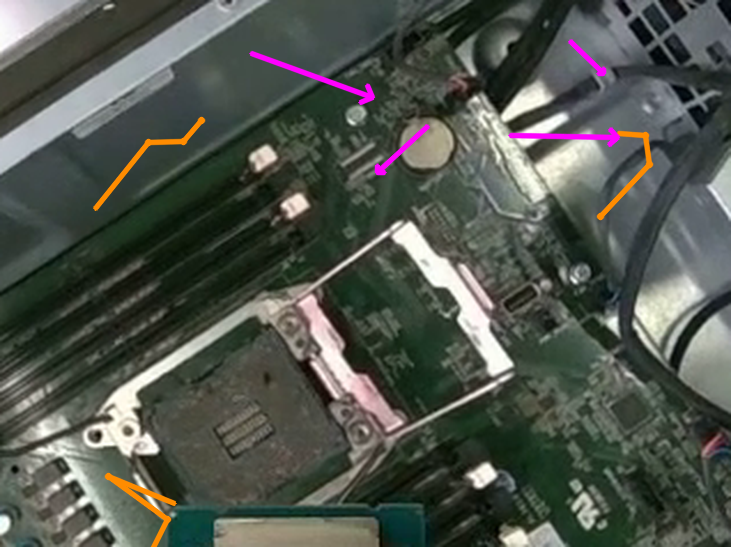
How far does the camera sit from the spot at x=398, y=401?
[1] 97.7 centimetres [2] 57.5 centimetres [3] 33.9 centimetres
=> 3
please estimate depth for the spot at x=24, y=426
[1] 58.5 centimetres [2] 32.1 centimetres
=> 2
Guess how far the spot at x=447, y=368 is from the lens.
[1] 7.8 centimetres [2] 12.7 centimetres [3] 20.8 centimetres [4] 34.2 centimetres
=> 4
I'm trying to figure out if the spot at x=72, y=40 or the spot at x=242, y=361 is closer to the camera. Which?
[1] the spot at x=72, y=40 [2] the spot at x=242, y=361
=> 1
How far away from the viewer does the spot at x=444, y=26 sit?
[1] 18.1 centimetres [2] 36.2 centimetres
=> 2
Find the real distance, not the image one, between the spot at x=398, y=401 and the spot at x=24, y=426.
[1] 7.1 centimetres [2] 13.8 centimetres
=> 2
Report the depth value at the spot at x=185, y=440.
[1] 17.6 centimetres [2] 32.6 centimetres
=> 2
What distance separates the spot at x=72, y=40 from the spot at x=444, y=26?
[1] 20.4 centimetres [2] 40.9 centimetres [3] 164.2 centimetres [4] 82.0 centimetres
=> 1
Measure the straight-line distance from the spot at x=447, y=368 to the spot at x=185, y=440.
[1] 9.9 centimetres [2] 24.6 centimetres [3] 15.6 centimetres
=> 1
